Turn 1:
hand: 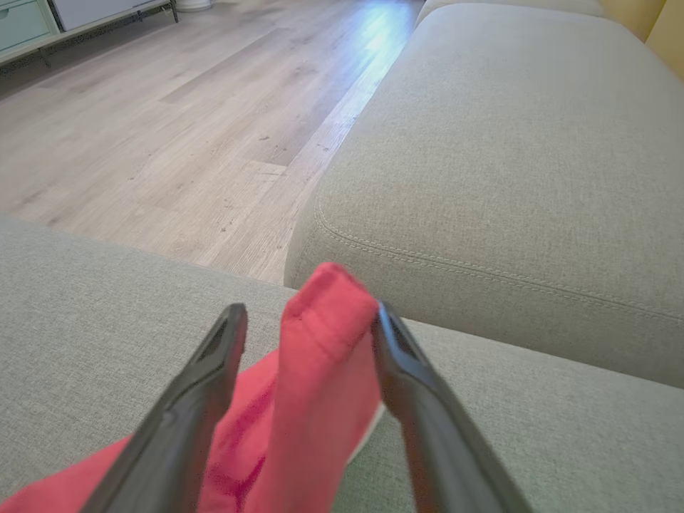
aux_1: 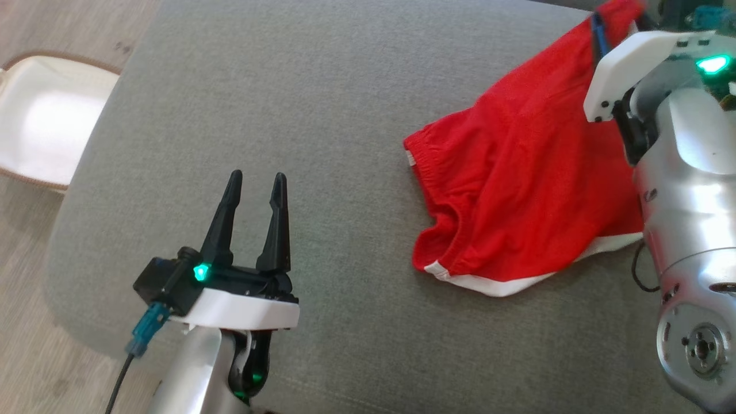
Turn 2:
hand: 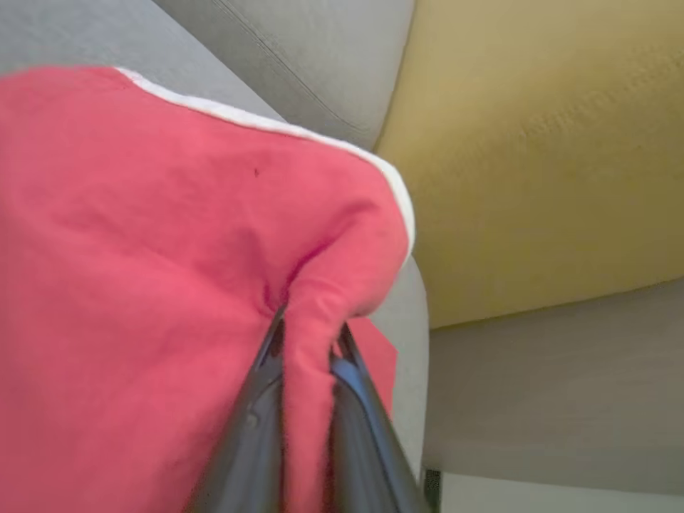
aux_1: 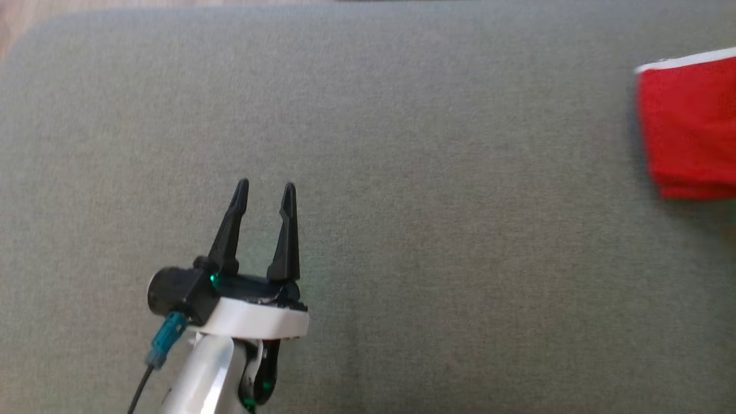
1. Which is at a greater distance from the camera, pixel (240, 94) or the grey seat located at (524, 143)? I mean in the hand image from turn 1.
pixel (240, 94)
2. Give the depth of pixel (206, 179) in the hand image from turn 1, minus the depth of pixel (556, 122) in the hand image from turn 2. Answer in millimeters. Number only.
669
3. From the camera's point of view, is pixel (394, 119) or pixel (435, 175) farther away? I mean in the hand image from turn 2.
pixel (394, 119)
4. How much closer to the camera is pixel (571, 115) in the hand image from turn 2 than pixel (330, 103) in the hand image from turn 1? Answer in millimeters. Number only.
1078
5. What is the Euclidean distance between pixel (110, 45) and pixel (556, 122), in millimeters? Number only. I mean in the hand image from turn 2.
378
